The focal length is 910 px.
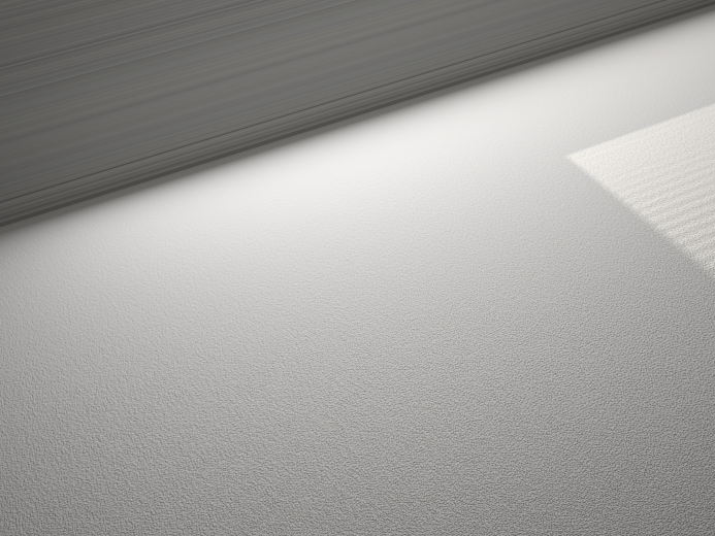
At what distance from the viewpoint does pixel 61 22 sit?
3.25 metres

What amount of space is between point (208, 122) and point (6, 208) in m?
0.85

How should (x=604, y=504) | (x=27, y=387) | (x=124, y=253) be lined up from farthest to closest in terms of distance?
(x=124, y=253), (x=27, y=387), (x=604, y=504)

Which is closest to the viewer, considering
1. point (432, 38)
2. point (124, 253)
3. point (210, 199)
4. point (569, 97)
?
point (124, 253)

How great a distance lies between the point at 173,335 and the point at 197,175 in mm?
1264

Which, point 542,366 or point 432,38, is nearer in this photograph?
point 542,366

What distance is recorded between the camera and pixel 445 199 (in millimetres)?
2889

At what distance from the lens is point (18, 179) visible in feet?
11.1

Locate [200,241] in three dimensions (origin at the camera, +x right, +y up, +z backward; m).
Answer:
(-0.51, 0.08, -2.94)

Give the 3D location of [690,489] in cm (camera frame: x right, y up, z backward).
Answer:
(55, -36, -161)

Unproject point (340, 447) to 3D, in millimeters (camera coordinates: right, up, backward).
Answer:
(-35, -353, -1872)

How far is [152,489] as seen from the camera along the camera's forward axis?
186 centimetres

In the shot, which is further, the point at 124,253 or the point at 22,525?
the point at 124,253

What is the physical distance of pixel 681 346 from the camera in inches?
77.8

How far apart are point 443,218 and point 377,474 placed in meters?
1.14

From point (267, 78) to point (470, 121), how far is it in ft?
2.75

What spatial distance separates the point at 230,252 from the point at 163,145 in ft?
3.10

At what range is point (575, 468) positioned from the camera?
1.71 meters

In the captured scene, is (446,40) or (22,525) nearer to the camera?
(22,525)

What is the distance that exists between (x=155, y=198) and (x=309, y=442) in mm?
1741

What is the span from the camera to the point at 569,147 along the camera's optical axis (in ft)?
10.1

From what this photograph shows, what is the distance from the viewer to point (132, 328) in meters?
2.48

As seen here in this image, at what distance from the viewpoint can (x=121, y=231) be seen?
3152 millimetres
